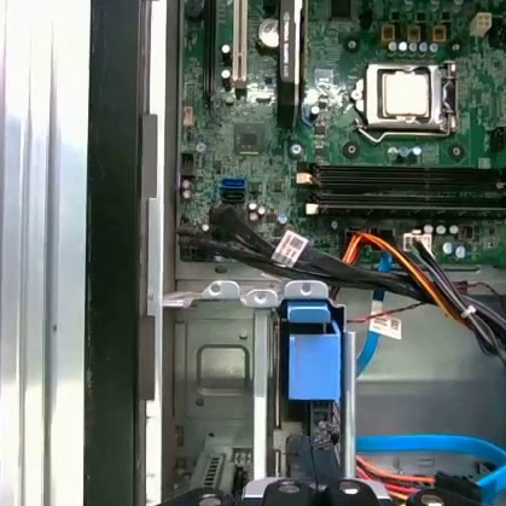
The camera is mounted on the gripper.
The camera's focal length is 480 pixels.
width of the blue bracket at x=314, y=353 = 2.2 cm
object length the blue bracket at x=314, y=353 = 4.0 cm
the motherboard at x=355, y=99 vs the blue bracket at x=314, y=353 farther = The motherboard
